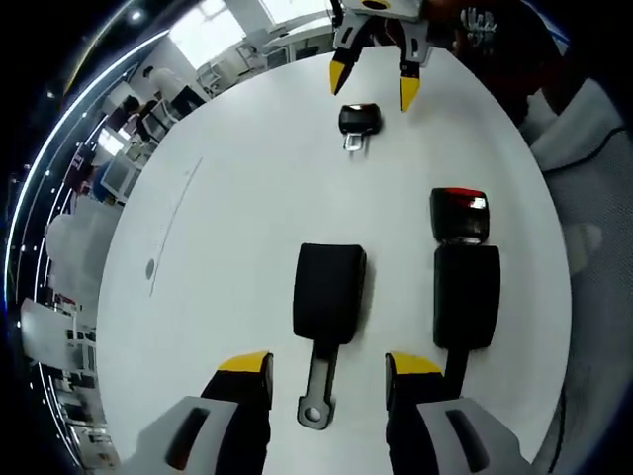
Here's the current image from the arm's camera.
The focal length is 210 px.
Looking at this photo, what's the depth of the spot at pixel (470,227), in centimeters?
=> ~13.6 centimeters
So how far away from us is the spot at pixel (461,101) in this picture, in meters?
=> ~0.213 meters
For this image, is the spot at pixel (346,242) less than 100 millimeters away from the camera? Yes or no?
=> No
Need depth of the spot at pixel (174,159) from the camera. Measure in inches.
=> ~16.9 inches
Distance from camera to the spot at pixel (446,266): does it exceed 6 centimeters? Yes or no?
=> Yes
